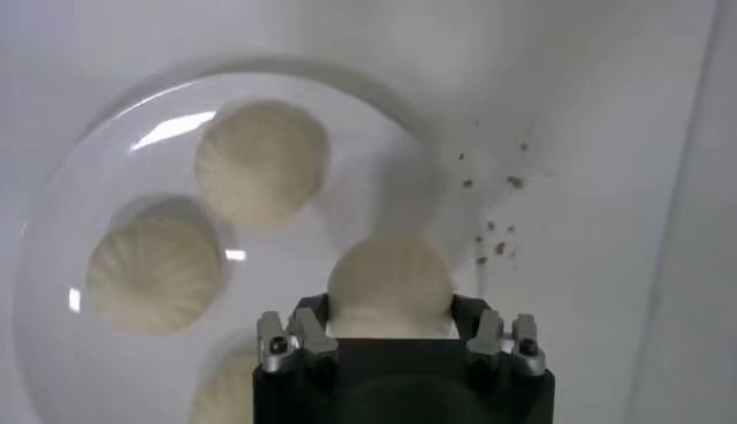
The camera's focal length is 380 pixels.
(1) Depth reading at the spot at pixel (x=176, y=130)? Answer in a sentence.
Solution: That's 11.0 inches.
(2) Depth estimate for the spot at pixel (x=615, y=227), please. Answer in a sentence.
Solution: Its depth is about 14.3 inches.
(3) Please estimate how far the spot at pixel (x=683, y=104) lies from the spot at pixel (x=175, y=384). Tell me briefly.
Solution: Around 20.8 inches.
(4) What's the distance from my viewpoint to the spot at pixel (x=631, y=331)? Tell me briefly.
Solution: 14.6 inches from the camera.
(5) Next, the distance between the spot at pixel (x=176, y=130) and the spot at pixel (x=615, y=227). Tell me briefly.
Solution: Looks like 15.7 inches.
(6) Can you tell how far the spot at pixel (x=715, y=312) is from the camera? Answer in a sentence.
Solution: The camera is 11.9 inches from the spot at pixel (x=715, y=312).
(7) Which is at a greater distance from the camera, the spot at pixel (x=175, y=384) or the spot at pixel (x=683, y=104)? Answer in a sentence.
Solution: It's the spot at pixel (x=683, y=104).
